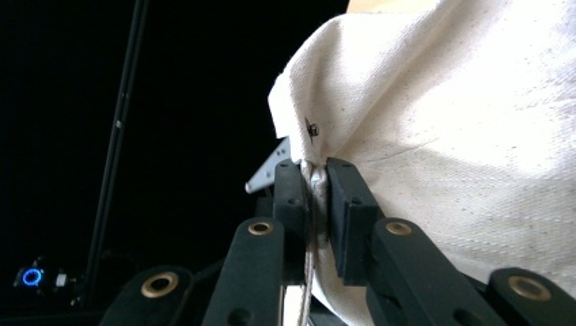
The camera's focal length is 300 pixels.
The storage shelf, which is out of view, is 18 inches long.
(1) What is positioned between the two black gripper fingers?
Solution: A fold of the off-white fabric is held between the two black gripper fingers.
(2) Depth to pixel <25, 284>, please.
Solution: 104.5 cm
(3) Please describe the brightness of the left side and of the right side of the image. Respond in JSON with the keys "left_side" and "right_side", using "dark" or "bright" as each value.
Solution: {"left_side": "dark", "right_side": "bright"}
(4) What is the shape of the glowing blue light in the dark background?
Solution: A circular ring
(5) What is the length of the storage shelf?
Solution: The storage shelf is 18 inches long.
